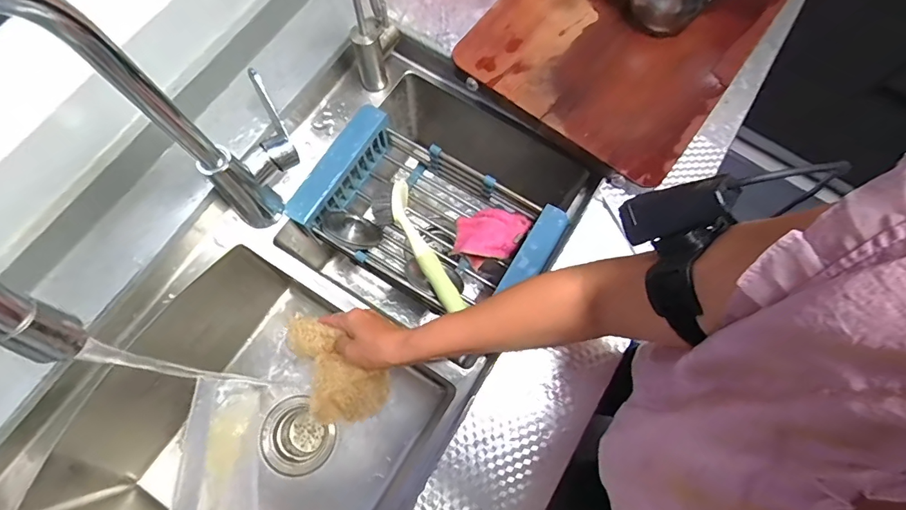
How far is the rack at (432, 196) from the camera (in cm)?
62.0
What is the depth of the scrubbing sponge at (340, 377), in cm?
50.3
